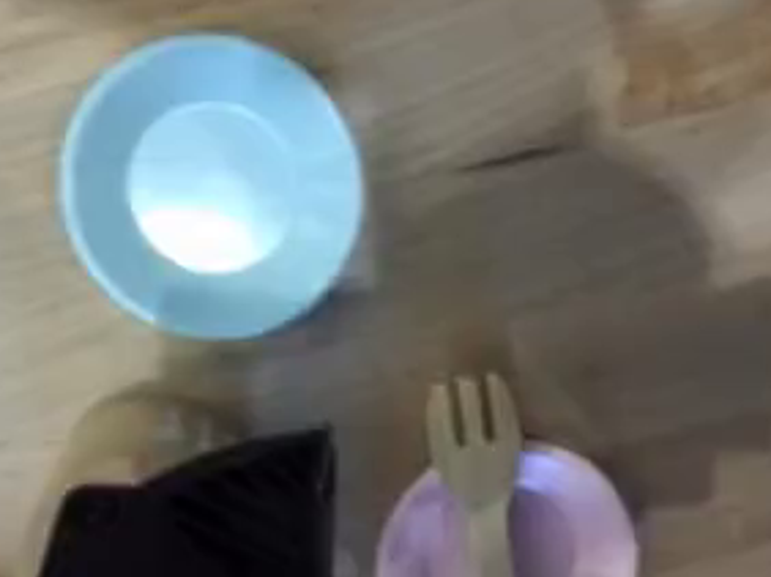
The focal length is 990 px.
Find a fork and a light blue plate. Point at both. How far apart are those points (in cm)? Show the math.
Fork: pixel (474, 425), depth ≈ 28.3 cm
Light blue plate: pixel (206, 159), depth ≈ 26.7 cm
Gap in the image plane ≈ 10.3 cm
Depth gap = 28.3 - 26.7 = 1.6 cm
Total distance = √(gap in the image plane² + depth gap²) = √(10.3² + 1.6²) = 10.4 cm
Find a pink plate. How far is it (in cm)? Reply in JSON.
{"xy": [572, 526], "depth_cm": 29.8}
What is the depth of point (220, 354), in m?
0.283
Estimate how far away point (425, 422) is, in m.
0.294
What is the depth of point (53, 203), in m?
0.269
